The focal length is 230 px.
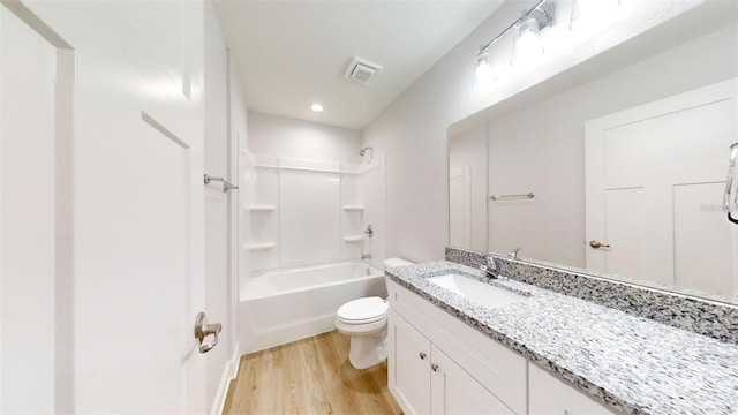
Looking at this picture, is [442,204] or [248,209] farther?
[248,209]

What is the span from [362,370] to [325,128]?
2636mm

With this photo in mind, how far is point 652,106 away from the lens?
2.75 feet

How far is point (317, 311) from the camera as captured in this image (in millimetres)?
2186

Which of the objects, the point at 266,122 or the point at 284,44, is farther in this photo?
the point at 266,122

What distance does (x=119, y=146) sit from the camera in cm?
35

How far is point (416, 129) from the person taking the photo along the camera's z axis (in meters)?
2.03

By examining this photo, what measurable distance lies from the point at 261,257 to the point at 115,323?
2498mm

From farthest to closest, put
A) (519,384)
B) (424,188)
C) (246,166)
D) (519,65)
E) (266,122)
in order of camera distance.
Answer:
(266,122) → (246,166) → (424,188) → (519,65) → (519,384)

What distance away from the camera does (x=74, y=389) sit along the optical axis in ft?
0.87

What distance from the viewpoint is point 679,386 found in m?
0.50

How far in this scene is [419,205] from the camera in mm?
2000

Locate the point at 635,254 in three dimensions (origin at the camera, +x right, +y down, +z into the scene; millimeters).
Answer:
(1013, 177, 880)

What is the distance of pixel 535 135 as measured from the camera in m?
1.21

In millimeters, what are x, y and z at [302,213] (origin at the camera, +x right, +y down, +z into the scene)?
(-830, 79, 2904)

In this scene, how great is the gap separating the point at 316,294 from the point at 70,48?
2167mm

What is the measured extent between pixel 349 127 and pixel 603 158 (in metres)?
2.63

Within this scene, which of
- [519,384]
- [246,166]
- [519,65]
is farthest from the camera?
[246,166]

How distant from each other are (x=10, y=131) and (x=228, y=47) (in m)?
1.83

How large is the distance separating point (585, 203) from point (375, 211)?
1.97m

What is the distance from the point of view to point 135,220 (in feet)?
1.27

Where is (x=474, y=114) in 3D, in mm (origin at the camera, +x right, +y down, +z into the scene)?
(671, -590, 1476)

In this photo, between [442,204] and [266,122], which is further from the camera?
[266,122]
